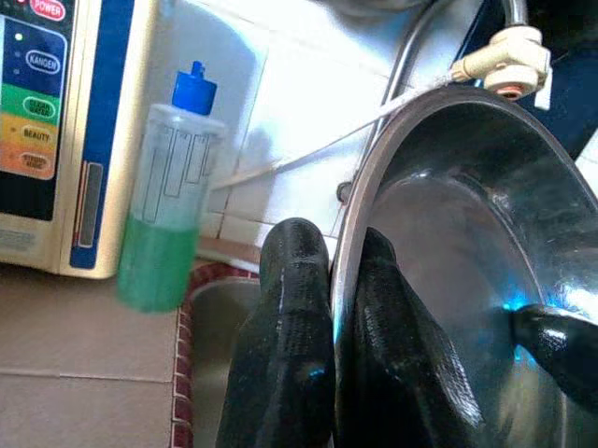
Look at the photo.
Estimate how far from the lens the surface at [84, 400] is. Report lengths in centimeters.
22.5 centimeters
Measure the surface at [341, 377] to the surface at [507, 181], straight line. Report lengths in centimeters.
14.5 centimeters
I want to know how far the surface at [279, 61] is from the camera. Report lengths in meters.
0.451 meters
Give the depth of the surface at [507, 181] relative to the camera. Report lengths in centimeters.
17.1 centimeters
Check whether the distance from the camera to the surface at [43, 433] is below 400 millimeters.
Yes
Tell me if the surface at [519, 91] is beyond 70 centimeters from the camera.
No
